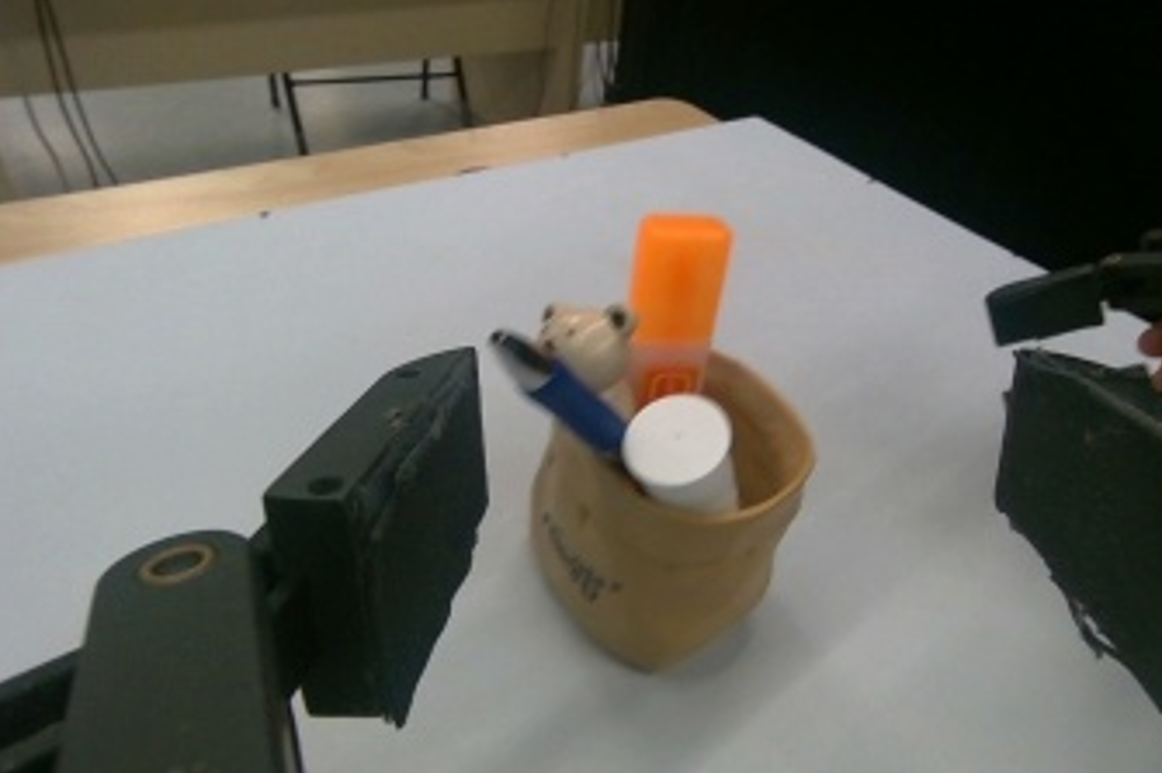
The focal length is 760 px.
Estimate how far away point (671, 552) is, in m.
0.200
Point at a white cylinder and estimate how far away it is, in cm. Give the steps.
Pixel: (678, 431)
Opposite edges: (671, 398), (683, 508)
Span in the image = √((683 - 671)² + (508 - 398)²) = 111 px
True span ≈ 2.8 cm
Depth = focal length × true span / span in the image = 760 × 2.8 / 111 = 19.2 cm
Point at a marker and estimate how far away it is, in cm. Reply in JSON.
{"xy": [549, 386], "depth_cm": 16.7}
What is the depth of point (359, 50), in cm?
152.2
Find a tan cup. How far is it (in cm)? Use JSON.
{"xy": [657, 570], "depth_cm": 20.6}
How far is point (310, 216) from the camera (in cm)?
41.6
